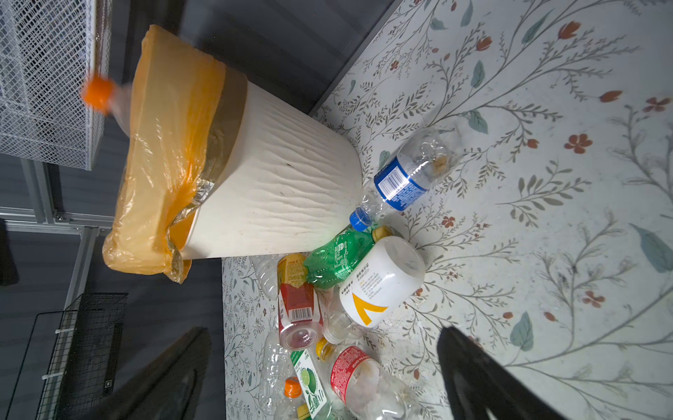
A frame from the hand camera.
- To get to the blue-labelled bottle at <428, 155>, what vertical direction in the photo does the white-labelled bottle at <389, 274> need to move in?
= up
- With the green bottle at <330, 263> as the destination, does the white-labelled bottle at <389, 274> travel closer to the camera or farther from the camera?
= farther
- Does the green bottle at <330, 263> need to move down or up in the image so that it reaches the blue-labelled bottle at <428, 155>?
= up
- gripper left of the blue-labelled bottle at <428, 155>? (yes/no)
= yes
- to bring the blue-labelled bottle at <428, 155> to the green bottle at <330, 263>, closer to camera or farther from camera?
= farther
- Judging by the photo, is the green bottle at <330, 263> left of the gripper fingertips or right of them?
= right
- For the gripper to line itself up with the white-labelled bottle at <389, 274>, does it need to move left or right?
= right
